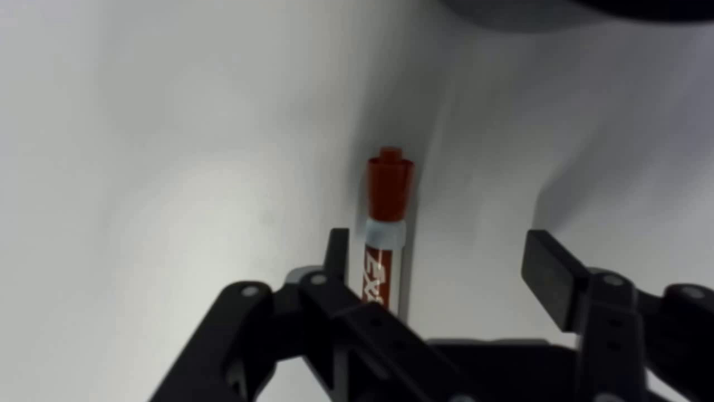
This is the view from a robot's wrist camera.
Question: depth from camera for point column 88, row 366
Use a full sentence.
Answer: The distance between the lens and point column 88, row 366 is 21.4 cm.

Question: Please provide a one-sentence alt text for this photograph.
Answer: A marker lies on a pale surface near the dark fingers of a gripper.

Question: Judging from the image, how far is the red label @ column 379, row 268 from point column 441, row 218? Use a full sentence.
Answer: A straight line from the red label @ column 379, row 268 to point column 441, row 218 would be 3.6 cm long.

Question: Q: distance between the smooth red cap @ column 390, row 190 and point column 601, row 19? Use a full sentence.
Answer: As the crow flies, the smooth red cap @ column 390, row 190 to point column 601, row 19 is 10.2 cm.

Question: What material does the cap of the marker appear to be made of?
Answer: The cap appears to be made of plastic.

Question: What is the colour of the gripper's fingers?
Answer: Black

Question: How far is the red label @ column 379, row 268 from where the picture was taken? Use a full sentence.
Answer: From where the picture was taken, the red label @ column 379, row 268 is about 17.7 cm away.

